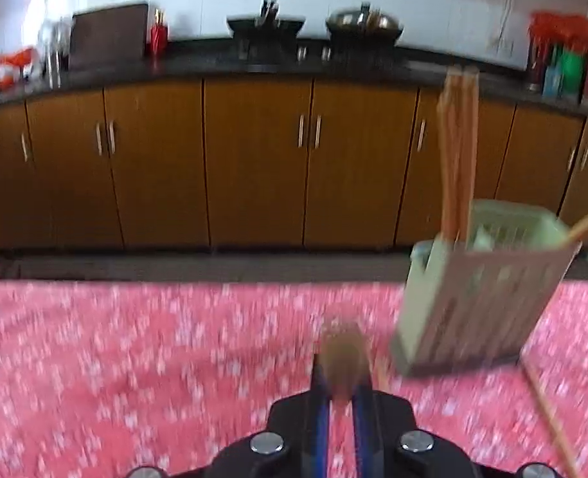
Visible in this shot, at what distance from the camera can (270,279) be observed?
4.968 ft

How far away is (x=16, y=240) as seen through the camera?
1.551 metres

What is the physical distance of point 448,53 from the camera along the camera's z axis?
174.0 centimetres

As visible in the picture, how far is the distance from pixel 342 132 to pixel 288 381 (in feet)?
3.917

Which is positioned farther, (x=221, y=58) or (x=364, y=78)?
(x=221, y=58)

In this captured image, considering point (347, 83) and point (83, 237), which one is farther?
point (83, 237)

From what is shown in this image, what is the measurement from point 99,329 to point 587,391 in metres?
0.501

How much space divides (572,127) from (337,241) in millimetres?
1160

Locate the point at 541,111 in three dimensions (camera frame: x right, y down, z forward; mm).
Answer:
(986, -545, 1322)

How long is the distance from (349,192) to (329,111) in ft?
1.076

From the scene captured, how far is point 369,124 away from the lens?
1.372m

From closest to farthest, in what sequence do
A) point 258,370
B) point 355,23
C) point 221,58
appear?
point 258,370 → point 355,23 → point 221,58

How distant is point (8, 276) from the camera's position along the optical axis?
1.477m

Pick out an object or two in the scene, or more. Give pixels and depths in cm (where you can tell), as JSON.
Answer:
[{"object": "wooden chopstick", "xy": [342, 365]}, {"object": "red floral tablecloth", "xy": [85, 416], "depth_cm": 27.1}, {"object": "loose chopstick", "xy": [554, 422], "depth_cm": 26.5}, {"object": "pale green slatted utensil holder", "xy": [484, 294], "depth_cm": 27.6}, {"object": "kitchen counter", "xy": [278, 65], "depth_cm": 128.2}]

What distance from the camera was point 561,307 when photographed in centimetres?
41.2

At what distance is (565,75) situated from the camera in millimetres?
1537

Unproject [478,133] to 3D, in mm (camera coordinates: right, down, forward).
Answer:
(706, -425, 1383)

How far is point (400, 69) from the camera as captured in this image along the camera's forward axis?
142.1cm
